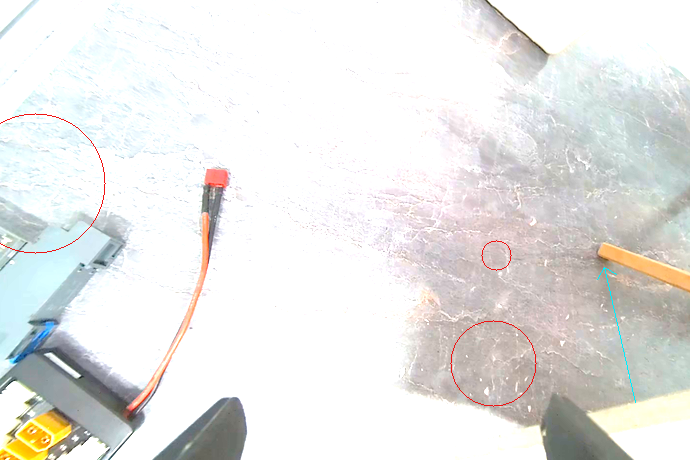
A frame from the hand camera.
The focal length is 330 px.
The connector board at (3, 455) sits 0.21 m from the gripper's fingertips.
